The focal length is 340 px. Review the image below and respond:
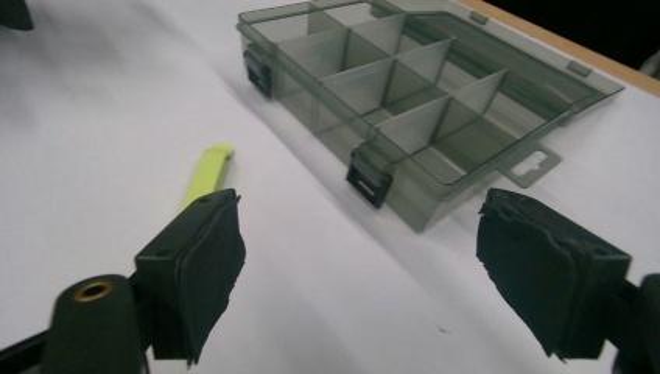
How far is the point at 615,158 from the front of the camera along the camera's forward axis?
248 mm

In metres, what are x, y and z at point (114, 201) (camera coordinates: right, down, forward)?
(-0.113, 0.007, 0.177)

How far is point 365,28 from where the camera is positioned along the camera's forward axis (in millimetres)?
259

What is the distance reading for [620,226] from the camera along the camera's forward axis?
0.204 metres

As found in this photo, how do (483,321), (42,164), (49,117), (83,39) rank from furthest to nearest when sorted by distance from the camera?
1. (83,39)
2. (49,117)
3. (42,164)
4. (483,321)

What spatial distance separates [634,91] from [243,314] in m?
0.397

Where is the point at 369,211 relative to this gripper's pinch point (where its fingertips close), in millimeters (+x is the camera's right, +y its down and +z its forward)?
(14, 5, 79)

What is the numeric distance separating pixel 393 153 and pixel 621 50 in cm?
211.1

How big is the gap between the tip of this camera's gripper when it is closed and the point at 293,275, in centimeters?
6.4

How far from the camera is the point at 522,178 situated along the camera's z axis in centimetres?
17.2

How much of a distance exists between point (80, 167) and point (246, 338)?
0.454 ft

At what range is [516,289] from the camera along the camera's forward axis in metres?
0.079

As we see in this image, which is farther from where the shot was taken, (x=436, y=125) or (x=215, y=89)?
(x=215, y=89)

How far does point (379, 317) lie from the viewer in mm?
152

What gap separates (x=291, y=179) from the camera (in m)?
0.200

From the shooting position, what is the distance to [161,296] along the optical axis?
6.3 cm

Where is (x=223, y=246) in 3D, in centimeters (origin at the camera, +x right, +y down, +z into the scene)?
(-2.6, 1.5, 8.3)

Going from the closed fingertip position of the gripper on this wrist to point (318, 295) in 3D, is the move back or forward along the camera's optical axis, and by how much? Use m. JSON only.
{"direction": "forward", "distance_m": 0.044}

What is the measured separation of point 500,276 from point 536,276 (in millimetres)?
12

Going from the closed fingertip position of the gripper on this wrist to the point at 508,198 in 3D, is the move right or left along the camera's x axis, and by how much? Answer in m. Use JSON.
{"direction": "right", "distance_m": 0.038}

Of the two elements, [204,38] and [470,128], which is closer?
[470,128]

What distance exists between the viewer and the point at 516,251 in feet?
0.258

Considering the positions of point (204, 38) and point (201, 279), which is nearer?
point (201, 279)

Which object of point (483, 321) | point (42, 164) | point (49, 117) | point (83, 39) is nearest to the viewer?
point (483, 321)

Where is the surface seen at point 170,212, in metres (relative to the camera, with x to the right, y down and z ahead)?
(-0.083, 0.013, 0.176)

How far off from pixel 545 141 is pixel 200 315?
0.885 feet

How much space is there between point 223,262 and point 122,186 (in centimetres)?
13.5
